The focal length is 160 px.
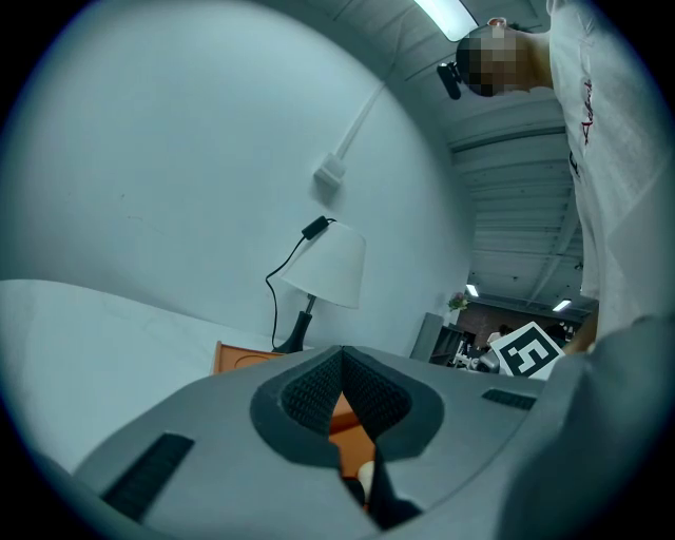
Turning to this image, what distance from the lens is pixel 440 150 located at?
1.017m

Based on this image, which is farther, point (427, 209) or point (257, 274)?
point (427, 209)

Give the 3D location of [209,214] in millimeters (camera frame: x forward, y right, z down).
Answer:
(336, -339, -138)

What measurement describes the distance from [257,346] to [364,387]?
1.317 feet

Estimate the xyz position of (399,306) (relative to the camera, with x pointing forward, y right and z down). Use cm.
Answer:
(82.1, 32.1, 21.1)

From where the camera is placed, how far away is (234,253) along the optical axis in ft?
1.264

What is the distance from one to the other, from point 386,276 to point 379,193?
1.252 feet

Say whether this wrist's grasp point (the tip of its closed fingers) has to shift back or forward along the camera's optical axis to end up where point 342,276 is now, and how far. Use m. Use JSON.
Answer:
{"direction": "forward", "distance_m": 0.222}

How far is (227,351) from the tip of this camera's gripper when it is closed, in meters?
0.211

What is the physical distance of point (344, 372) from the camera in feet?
0.319

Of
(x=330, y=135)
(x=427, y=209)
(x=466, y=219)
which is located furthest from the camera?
(x=466, y=219)

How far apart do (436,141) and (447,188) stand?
39.8 centimetres

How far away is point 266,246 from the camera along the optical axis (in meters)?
0.431

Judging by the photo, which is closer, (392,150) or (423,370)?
(423,370)

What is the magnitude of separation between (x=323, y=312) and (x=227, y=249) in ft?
1.216

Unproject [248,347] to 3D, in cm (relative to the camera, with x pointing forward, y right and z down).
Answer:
(34.8, -23.2, 20.4)

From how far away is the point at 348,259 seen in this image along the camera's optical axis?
0.346 metres

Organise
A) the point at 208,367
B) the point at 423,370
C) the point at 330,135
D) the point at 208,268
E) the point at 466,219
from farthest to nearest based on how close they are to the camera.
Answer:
the point at 466,219 → the point at 330,135 → the point at 208,268 → the point at 208,367 → the point at 423,370

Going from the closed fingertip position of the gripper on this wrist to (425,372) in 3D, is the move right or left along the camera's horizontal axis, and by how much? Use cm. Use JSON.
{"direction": "right", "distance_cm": 3.2}

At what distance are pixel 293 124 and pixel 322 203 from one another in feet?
0.963

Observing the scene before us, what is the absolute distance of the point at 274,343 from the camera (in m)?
0.438

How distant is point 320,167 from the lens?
0.450 meters

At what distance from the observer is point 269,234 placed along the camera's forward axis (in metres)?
0.433

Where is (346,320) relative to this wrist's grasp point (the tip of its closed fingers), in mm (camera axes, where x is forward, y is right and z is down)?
(515, 19, 160)

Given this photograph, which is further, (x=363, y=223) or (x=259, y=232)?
(x=363, y=223)

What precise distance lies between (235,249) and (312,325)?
13.80 inches

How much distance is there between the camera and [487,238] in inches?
81.90
